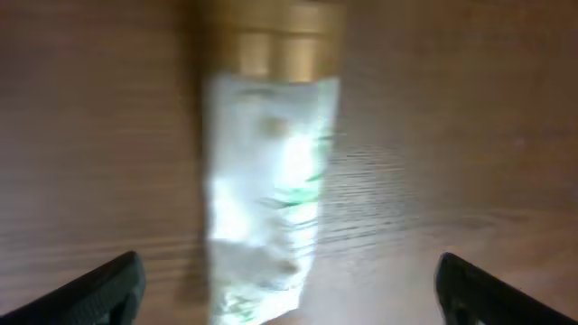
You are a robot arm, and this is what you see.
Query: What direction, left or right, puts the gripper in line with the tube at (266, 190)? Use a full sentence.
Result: To line up with the tube at (266, 190), the gripper must shift left.
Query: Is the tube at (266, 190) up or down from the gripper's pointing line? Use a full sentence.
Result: In gripper coordinates, pointing straight at the tube at (266, 190) requires the gripper to move down.
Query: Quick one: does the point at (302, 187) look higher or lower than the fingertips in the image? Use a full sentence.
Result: In the image, the point at (302, 187) appears higher than the fingertips.
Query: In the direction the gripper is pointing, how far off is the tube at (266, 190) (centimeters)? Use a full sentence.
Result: The forward offset of the tube at (266, 190) from the gripper's fingertips along the approach axis is 8.6 cm.
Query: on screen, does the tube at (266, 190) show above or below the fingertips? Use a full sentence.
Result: In the image, the tube at (266, 190) is above the fingertips.
